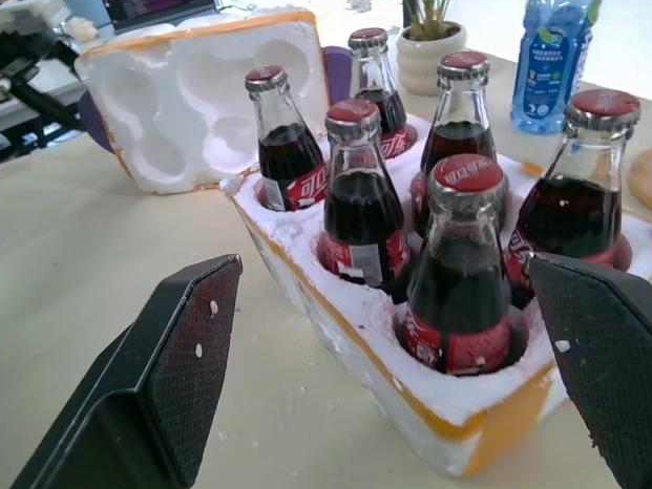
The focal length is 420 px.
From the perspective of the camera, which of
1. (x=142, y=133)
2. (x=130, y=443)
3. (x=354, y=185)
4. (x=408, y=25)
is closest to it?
(x=130, y=443)

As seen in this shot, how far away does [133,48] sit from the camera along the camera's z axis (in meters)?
0.402

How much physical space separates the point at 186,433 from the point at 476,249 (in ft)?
0.419

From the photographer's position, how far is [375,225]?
226mm

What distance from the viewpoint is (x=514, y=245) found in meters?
0.223

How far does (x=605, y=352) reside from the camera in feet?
0.240

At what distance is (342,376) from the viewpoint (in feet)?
0.982

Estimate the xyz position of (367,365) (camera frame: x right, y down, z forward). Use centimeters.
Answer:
(2.2, 6.4, 22.0)

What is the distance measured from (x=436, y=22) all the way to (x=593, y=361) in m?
0.644

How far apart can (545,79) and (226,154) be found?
1.242 ft

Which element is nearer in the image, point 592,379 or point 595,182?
point 592,379

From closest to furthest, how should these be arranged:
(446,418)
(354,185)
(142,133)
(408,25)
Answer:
1. (446,418)
2. (354,185)
3. (142,133)
4. (408,25)

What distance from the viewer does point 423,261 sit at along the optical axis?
0.177 meters

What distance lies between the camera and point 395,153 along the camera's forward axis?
32.9cm

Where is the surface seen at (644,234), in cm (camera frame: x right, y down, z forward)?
(16.3, -0.5, 21.2)

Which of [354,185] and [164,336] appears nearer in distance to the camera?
[164,336]

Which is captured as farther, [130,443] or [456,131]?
[456,131]

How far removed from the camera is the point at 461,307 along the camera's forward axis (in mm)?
170

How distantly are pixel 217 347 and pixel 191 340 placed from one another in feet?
0.047

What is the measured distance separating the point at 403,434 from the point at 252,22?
37.6 centimetres

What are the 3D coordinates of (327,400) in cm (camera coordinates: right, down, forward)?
(0.1, 10.9, 29.0)

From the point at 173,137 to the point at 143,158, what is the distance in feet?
0.164

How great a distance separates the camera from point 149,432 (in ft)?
0.197
